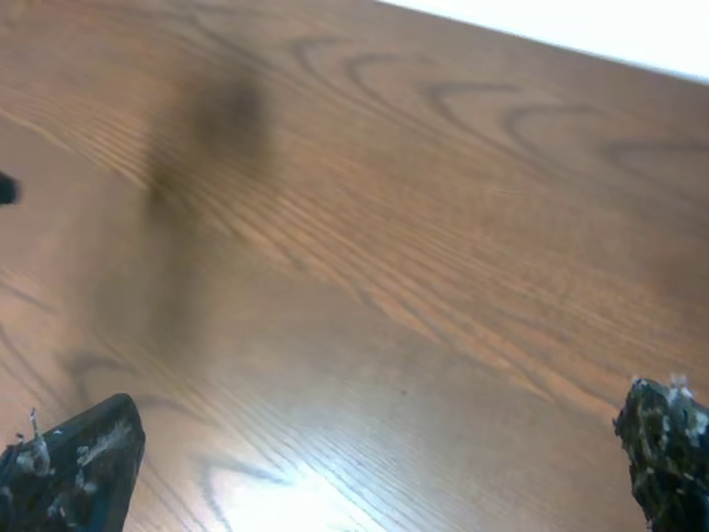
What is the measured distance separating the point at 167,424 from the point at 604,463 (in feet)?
1.38

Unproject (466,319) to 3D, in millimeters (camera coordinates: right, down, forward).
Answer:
(107, 52, 457)

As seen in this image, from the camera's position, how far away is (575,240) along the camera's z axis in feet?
1.48

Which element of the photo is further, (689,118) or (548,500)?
(689,118)

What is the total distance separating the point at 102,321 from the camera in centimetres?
56.6

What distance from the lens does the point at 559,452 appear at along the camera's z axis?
0.40m

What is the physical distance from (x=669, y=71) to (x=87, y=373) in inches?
27.76

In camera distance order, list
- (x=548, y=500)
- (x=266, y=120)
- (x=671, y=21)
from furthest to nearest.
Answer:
(x=266, y=120) > (x=671, y=21) > (x=548, y=500)

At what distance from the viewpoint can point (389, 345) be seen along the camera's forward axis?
0.47m

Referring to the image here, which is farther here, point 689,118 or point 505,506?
point 689,118

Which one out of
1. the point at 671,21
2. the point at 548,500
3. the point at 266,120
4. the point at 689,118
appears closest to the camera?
the point at 548,500

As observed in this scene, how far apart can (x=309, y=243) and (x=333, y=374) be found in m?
0.14

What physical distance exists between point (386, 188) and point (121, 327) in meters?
0.34

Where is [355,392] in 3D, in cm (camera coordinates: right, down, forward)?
(0.1, 12.2, 46.5)

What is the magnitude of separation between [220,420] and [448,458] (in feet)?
0.76

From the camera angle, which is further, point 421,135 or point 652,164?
point 421,135

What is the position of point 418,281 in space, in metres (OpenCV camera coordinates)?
(0.065, 0.015, 0.480)

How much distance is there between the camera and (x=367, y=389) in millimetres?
462

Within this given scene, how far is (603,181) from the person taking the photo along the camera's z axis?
0.46 m

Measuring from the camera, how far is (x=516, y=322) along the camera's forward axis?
44.4 cm

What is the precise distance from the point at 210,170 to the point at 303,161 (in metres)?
0.12

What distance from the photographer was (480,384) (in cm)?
43.6

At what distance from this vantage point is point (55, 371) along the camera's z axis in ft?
1.85
